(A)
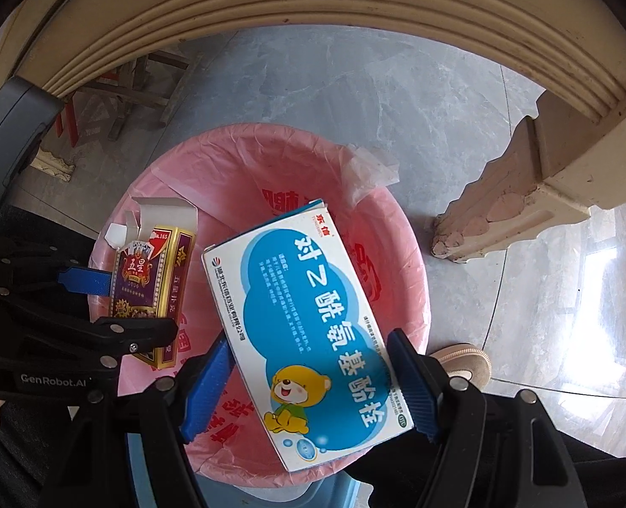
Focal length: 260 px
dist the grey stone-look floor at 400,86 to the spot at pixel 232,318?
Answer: about 569 mm
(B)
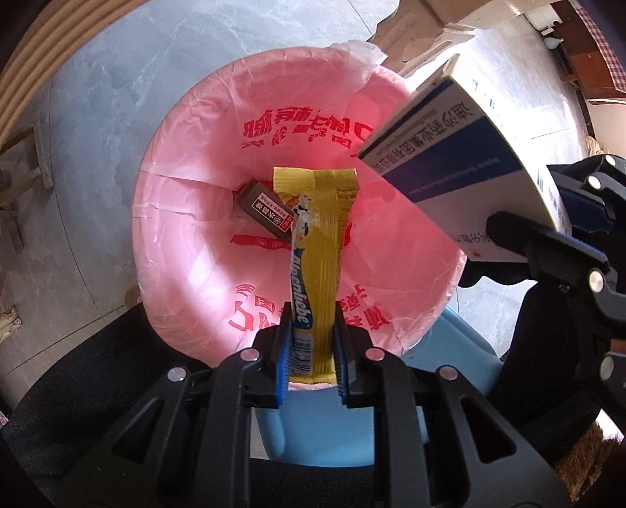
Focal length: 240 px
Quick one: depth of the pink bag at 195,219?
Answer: about 204 mm
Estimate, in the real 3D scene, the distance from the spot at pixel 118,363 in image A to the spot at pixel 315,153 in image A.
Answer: about 148 mm
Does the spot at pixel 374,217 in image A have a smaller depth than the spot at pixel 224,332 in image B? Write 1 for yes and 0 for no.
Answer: 1
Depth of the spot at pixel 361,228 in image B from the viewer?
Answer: about 316 mm
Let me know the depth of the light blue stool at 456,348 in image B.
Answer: about 255 mm
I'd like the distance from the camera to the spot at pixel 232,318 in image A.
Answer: about 101 mm
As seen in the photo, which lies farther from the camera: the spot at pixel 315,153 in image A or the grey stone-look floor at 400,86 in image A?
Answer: the grey stone-look floor at 400,86 in image A
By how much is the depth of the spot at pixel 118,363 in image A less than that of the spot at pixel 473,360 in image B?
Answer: 161 mm
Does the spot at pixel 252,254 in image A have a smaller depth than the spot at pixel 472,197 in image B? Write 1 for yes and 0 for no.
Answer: 0
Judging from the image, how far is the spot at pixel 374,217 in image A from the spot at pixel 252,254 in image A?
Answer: about 74 mm
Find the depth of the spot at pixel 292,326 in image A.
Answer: about 100 mm
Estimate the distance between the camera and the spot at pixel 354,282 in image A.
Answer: about 104 mm
